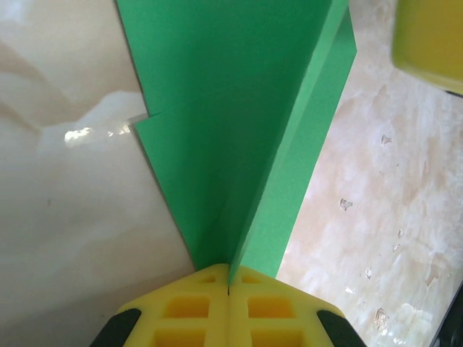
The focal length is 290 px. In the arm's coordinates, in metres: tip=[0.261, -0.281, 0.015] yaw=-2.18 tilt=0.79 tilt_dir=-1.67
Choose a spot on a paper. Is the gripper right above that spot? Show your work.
Paper: at (231, 108)
Where the gripper would land: (222, 276)
Error right in the image ≈ 0.001 m
Error up in the image ≈ 0.056 m
Image right, in the arm's axes = (cos(yaw), sin(yaw)) = (cos(-2.18), sin(-2.18)) = (-0.572, -0.820)
Image up, in the arm's axes = (-sin(yaw), cos(yaw)) = (0.820, -0.572)
Move = error right × image right + error up × image up = 0.001 × (-0.572, -0.820) + 0.056 × (0.820, -0.572) = (0.045, -0.033) m
Goal = tip + move = (0.261, -0.281) + (0.045, -0.033) = (0.306, -0.314) m
Length of the move = √(0.045² + (-0.033)²) = 0.056 m
Lined up (within 0.02 m)? 0.056 ≥ 0.02, so no
